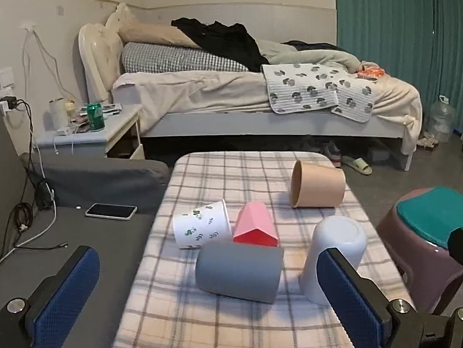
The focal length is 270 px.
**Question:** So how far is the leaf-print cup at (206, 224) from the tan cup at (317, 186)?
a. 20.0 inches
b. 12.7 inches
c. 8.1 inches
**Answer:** c

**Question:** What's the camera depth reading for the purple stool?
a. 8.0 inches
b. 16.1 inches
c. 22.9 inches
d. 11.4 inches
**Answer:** b

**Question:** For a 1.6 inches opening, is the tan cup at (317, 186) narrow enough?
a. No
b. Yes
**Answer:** a

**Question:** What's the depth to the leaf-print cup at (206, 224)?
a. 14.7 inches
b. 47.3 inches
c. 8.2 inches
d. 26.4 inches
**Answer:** a

